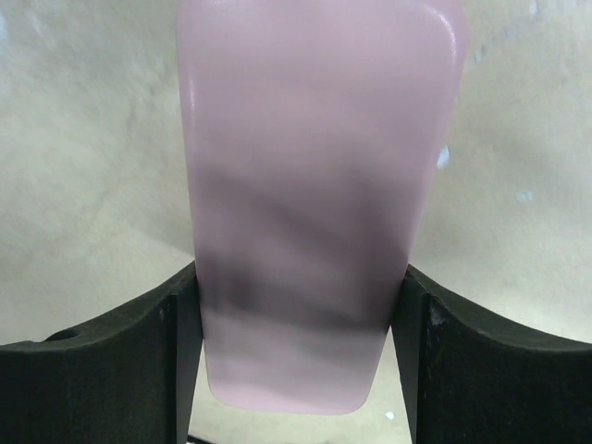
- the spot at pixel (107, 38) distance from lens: 4 inches
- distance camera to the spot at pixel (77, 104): 5 inches
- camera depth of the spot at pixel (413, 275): 5 inches
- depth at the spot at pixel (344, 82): 3 inches
